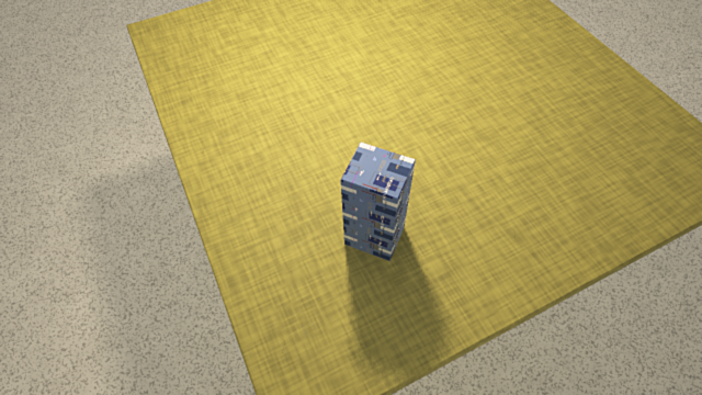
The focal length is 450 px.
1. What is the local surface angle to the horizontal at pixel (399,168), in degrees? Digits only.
0
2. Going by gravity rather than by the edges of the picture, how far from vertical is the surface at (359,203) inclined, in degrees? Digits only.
0
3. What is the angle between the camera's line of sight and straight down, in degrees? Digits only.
33
